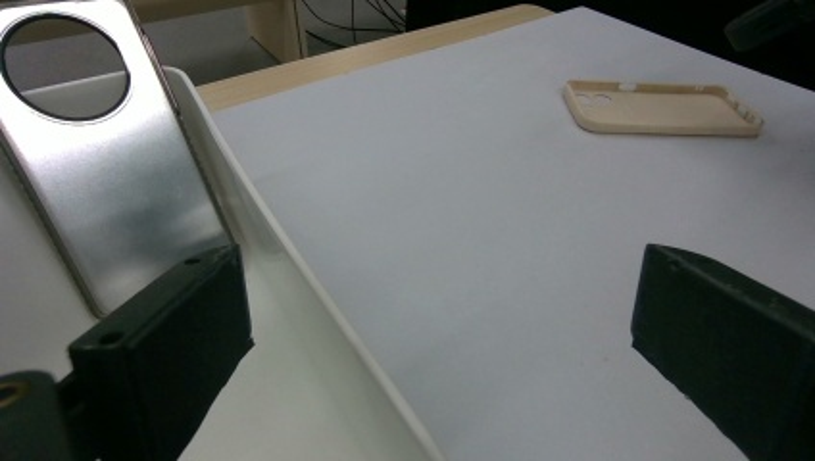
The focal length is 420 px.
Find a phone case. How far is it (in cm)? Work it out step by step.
Pixel: (664, 108)
Opposite edges: (567, 106), (755, 112)
Size in pixels = sqrt((755 - 567)**2 + (112 - 106)**2) = 188 px
Real size ~ 17.9 cm
Depth = focal length * real size / size in pixels = 420 * 17.9 / 188 = 40.0 cm
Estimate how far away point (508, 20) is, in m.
0.610
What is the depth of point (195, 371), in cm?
7.4
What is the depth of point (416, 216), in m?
0.292
